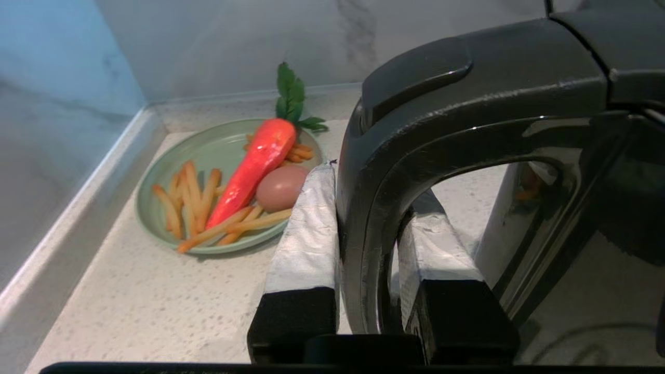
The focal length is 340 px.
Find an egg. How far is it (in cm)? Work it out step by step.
Location: (280, 188)
Edges: (268, 212), (291, 163)
Apparent span = sqrt((291 - 268)**2 + (212 - 163)**2) = 54 px
Actual span ~ 5.3 cm
Depth = focal length * actual span / apparent span = 340 * 5.3 / 54 = 33.4 cm
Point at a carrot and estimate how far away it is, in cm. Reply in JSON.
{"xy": [254, 165], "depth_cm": 34.4}
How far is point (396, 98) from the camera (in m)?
0.087
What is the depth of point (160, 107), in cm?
45.1
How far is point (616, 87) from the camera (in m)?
0.069
